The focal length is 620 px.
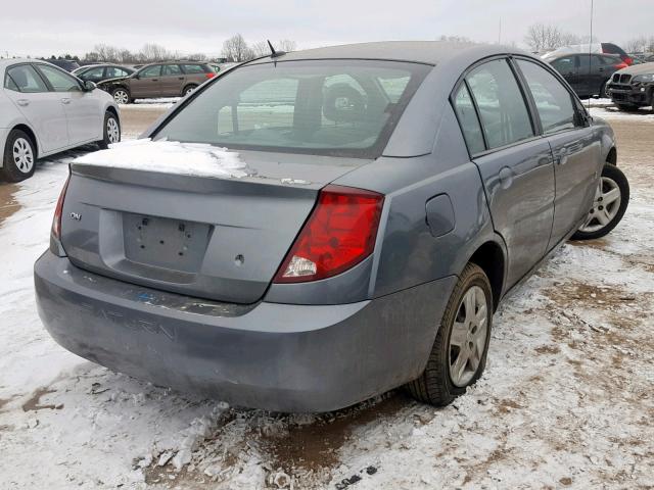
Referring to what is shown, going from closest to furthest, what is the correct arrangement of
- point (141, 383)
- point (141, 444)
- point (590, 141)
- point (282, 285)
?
point (282, 285) < point (141, 444) < point (141, 383) < point (590, 141)

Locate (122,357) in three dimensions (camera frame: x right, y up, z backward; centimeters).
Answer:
(-80, -44, -240)

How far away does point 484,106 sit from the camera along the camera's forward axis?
302 centimetres

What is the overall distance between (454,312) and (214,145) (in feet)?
4.25

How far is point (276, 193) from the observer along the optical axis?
2121 mm

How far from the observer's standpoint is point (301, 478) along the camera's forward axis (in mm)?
2338

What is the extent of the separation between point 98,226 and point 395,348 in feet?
4.17

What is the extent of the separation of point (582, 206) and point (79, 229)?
3350 mm

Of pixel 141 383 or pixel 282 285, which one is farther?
pixel 141 383

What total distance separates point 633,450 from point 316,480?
4.12 ft

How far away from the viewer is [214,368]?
2170 mm

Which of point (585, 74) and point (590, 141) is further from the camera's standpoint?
point (585, 74)

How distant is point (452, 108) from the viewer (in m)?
2.66

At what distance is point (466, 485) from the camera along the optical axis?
7.43 feet

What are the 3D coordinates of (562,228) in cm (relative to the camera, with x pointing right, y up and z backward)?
(151, 11, -396)

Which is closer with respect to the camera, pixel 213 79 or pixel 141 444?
pixel 141 444

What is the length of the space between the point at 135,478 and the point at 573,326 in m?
2.50

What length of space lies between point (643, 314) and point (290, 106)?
96.3 inches

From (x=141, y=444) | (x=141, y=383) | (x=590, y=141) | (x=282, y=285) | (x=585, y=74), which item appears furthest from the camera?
(x=585, y=74)

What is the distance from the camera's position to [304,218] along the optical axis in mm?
2084

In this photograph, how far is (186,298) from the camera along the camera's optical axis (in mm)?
2268

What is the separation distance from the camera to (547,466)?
2361 mm

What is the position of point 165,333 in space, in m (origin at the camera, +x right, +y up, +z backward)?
(-0.58, -0.32, -2.23)
